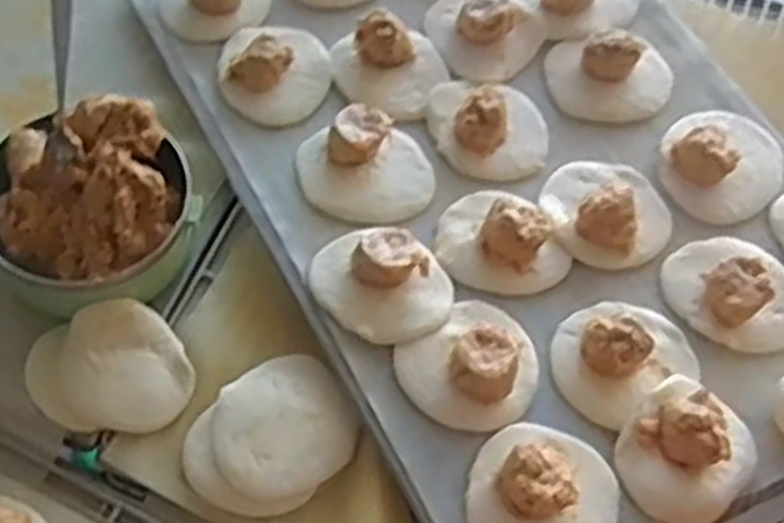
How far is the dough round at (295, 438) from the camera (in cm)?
61.0
